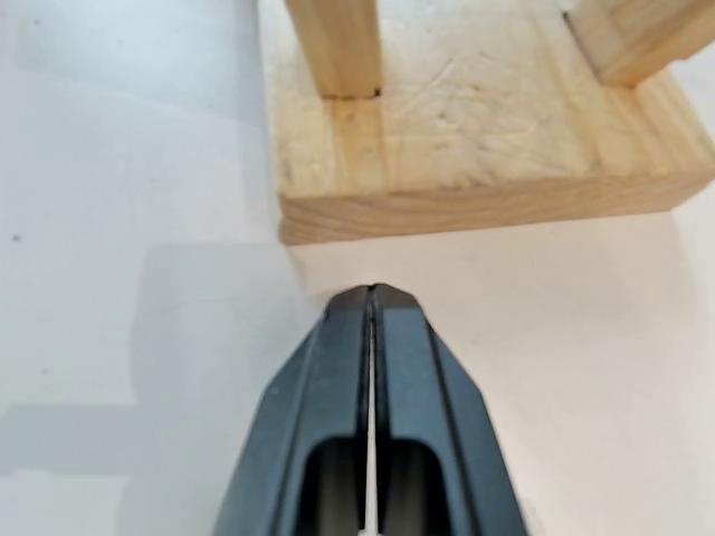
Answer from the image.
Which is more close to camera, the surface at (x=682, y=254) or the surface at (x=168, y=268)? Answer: The surface at (x=168, y=268)
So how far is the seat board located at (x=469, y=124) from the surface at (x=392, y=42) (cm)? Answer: 3.8 cm
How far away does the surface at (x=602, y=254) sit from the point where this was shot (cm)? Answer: 12.1 cm
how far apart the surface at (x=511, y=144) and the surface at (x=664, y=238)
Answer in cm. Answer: 7.6 cm
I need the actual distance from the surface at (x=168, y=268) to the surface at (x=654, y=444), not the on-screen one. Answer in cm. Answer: 15.9 cm
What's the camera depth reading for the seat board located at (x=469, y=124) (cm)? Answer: 10.3 cm
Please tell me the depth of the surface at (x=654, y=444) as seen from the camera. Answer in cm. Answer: 10.4 cm
